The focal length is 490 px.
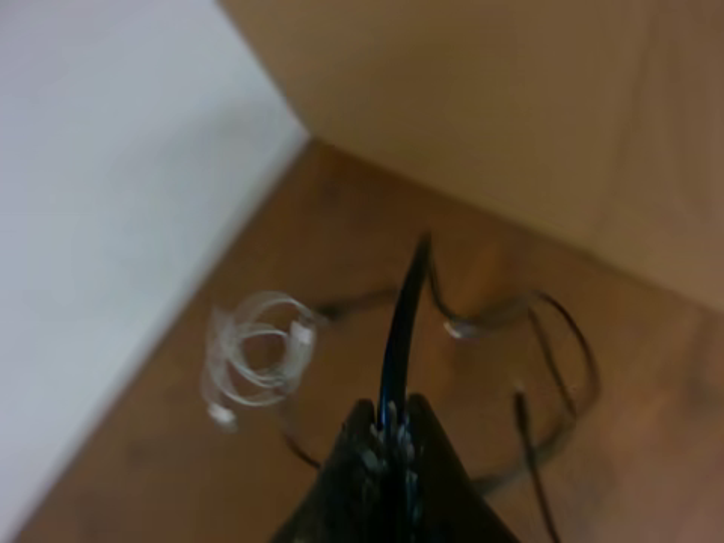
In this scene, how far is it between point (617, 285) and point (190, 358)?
1.651 ft

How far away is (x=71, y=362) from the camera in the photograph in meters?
0.569

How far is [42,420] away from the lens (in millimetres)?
573

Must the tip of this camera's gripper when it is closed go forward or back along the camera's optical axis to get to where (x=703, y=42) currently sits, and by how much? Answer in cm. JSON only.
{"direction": "forward", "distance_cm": 14.6}

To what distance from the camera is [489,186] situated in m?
0.519

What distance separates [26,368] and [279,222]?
0.327 meters

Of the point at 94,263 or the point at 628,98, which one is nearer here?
the point at 628,98

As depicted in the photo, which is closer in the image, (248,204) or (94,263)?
(94,263)

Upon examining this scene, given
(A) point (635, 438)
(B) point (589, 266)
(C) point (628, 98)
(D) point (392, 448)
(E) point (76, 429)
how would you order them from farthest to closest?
(E) point (76, 429) > (B) point (589, 266) > (A) point (635, 438) > (C) point (628, 98) > (D) point (392, 448)

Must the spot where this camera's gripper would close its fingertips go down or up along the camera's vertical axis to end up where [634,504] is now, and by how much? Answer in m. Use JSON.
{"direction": "down", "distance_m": 0.173}

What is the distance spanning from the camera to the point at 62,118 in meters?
0.448

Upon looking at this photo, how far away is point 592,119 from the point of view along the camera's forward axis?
0.336 m

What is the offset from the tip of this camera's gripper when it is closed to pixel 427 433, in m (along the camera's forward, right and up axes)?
(-0.017, 0.007, 0.009)

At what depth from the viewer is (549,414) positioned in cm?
47.2

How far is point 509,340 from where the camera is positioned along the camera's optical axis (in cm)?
51.1

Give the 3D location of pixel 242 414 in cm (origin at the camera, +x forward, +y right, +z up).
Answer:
(57.0, -13.8, -16.5)

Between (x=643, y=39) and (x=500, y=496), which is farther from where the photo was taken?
(x=500, y=496)

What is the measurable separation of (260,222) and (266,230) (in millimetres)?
17

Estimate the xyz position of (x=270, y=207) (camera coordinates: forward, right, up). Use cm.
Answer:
(67.4, -12.4, 8.8)

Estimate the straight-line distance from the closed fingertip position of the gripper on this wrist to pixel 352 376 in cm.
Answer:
46.0

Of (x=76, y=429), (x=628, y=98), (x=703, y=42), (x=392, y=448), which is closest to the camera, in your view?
(x=392, y=448)

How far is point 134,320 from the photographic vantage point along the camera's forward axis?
615 millimetres

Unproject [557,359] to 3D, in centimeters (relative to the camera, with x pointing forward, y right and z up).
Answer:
(48.9, 19.8, -8.9)

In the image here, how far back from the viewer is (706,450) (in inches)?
16.62

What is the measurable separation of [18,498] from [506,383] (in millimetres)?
587

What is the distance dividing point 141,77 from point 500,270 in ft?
1.382

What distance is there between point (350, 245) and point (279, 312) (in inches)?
4.75
